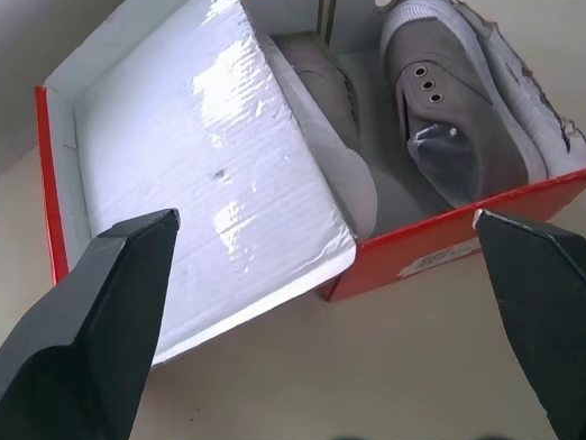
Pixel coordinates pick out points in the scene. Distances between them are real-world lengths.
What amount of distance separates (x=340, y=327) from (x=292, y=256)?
0.08 m

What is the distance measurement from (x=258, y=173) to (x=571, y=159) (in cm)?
16.7

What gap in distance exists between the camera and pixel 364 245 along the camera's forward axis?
189mm

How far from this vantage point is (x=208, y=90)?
242mm

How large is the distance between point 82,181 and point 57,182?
0.01 m

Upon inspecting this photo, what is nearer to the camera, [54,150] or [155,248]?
[155,248]

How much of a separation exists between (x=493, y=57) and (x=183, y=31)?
7.60 inches

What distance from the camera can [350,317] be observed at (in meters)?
0.26

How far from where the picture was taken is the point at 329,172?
0.718 ft

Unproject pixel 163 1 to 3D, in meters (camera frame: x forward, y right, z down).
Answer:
(0.273, -0.082, -0.139)

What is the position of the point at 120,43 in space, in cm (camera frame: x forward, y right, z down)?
(28.9, -11.5, -11.8)

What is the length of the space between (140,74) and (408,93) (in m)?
0.17

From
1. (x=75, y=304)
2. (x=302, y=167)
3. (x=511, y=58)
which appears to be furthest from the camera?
(x=511, y=58)

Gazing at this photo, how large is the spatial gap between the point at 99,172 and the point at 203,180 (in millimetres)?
90

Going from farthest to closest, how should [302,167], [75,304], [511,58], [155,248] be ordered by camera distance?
[511,58]
[302,167]
[155,248]
[75,304]

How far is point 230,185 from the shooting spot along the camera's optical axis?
0.712 ft

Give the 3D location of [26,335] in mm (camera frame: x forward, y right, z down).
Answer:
(62, -37, 16)

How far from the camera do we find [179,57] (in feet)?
0.86

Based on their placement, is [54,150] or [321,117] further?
[54,150]

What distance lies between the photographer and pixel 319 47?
29.5cm

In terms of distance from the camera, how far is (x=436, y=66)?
0.865 feet

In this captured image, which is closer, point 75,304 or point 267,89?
point 75,304

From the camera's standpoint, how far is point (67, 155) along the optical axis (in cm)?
29.0
